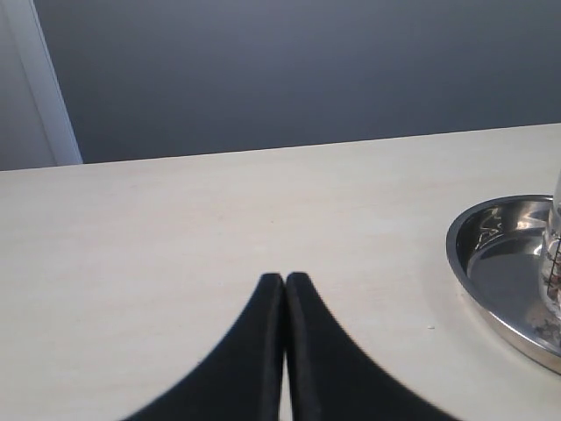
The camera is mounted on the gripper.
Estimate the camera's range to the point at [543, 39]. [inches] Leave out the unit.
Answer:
38.2
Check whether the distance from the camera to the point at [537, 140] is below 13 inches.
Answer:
no
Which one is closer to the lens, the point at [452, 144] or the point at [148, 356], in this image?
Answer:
point at [148, 356]
